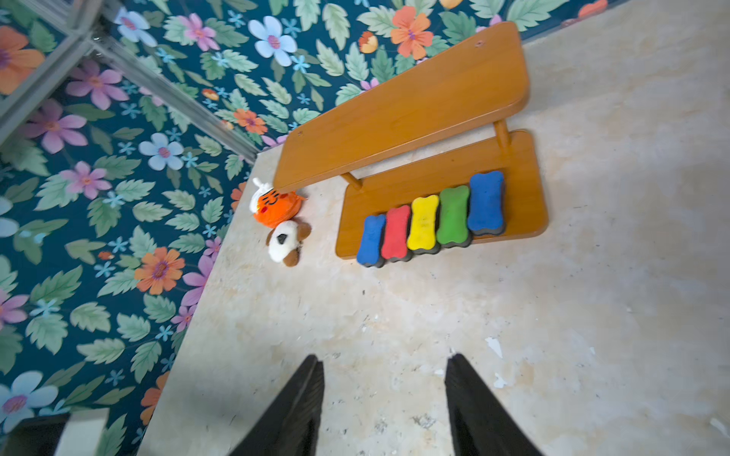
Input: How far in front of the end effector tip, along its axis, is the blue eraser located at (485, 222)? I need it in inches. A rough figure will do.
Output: about 7 in
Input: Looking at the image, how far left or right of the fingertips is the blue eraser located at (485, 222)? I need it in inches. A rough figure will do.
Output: 5 in to the right
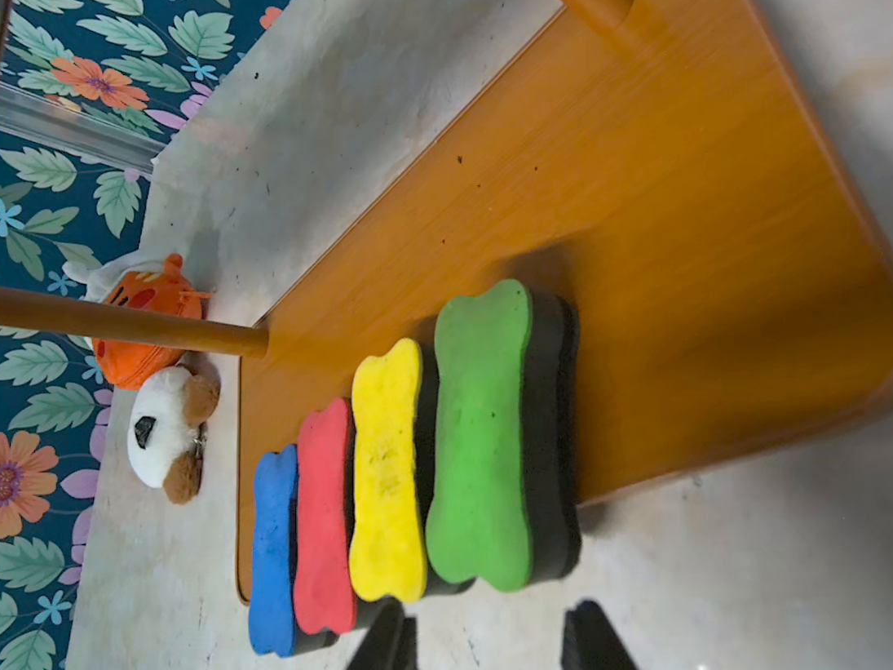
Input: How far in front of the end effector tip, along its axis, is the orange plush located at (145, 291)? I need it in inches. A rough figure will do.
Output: about 12 in
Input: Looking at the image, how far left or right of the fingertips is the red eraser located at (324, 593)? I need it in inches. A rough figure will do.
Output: 2 in to the left
